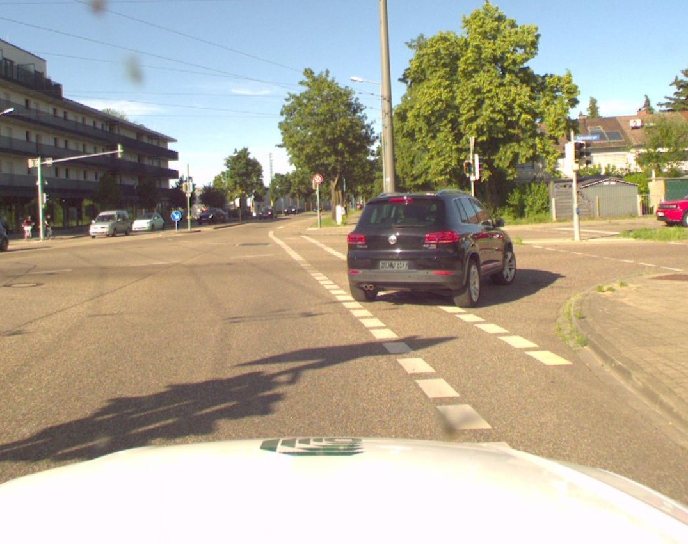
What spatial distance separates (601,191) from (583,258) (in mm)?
16850

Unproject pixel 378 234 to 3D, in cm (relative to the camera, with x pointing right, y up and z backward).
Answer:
(44, 52, -844)

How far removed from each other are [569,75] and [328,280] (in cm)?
2384

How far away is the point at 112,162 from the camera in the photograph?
68122 mm

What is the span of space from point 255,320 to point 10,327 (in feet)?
10.3

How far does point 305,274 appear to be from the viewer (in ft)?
43.0

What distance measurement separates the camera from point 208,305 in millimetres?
9200

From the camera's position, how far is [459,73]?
31.6m

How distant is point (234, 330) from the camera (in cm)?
755

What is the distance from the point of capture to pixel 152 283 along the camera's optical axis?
481 inches

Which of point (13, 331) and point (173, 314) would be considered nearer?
point (13, 331)

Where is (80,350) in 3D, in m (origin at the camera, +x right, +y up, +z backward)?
(-2.79, -0.81, -6.49)

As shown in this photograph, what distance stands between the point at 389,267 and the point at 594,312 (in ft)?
8.34

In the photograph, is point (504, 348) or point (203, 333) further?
point (203, 333)

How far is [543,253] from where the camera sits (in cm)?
1650

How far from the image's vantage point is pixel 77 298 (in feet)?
33.9

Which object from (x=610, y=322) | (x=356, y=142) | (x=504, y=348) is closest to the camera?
(x=504, y=348)

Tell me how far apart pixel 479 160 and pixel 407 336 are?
2588 centimetres

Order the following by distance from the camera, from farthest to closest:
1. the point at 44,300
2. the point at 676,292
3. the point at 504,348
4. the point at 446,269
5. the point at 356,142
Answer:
the point at 356,142 > the point at 44,300 > the point at 676,292 > the point at 446,269 > the point at 504,348

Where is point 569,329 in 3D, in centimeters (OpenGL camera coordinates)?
(251, -61, -729)

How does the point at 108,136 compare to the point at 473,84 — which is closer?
the point at 473,84

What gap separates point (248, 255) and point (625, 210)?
20.4 m

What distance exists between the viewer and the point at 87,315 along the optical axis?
8649 millimetres
